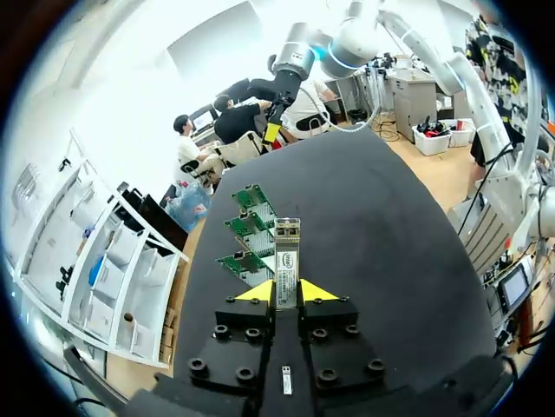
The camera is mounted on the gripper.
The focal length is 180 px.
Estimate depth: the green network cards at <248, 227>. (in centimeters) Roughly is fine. 31
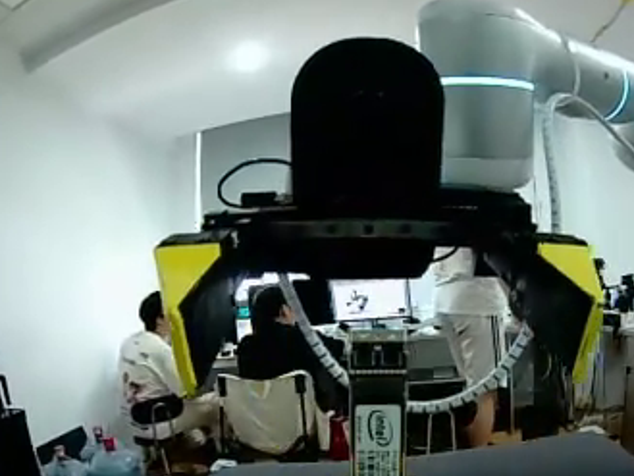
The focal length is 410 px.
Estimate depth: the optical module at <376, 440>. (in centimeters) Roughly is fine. 10
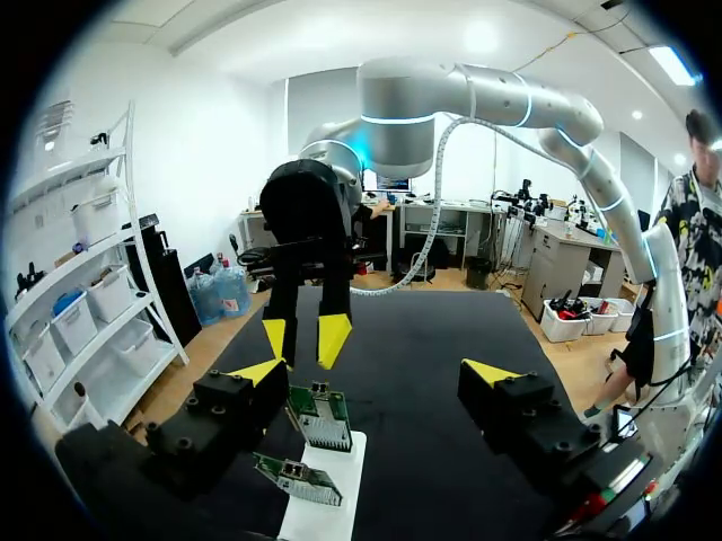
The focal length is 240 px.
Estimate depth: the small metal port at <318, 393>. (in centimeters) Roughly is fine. 19
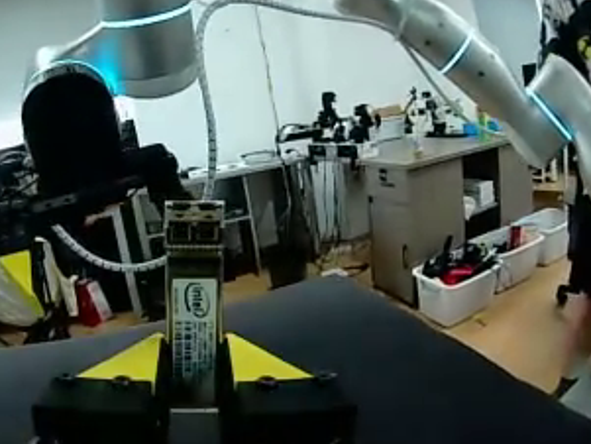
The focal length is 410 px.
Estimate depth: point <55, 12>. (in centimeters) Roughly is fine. 235
